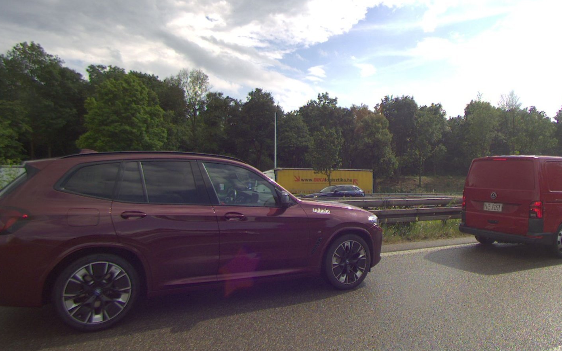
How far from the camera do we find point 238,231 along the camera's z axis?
4.35 m

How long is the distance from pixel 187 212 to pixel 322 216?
65.0 inches

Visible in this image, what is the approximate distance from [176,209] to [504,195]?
6138 millimetres

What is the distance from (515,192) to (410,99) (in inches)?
2603

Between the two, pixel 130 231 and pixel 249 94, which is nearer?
pixel 130 231

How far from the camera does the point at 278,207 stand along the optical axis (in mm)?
4633

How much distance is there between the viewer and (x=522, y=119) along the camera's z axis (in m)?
69.6

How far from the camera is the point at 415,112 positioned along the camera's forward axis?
228ft

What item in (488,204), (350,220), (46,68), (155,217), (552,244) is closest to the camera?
(155,217)

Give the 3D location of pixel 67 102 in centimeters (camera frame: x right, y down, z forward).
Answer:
(-3048, -1006, 5956)

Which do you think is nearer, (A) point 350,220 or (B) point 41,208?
(B) point 41,208

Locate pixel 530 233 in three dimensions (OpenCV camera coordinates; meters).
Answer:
(4.51, 1.02, 6.63)

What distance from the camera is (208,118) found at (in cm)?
6353

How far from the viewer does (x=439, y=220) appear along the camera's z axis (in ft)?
31.9

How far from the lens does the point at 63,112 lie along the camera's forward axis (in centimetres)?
5805

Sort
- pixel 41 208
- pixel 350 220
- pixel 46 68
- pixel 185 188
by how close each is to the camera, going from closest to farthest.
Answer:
pixel 41 208
pixel 185 188
pixel 350 220
pixel 46 68

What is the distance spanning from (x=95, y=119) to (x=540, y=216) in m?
32.7

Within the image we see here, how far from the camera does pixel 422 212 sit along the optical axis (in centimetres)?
946

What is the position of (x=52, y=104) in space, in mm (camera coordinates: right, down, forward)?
(-31826, -9643, 58437)

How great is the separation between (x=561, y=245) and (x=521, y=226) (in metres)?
0.73

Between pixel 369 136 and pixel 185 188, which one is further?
pixel 369 136

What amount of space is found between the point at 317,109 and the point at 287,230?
65347 mm

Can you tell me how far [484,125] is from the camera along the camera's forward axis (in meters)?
68.9
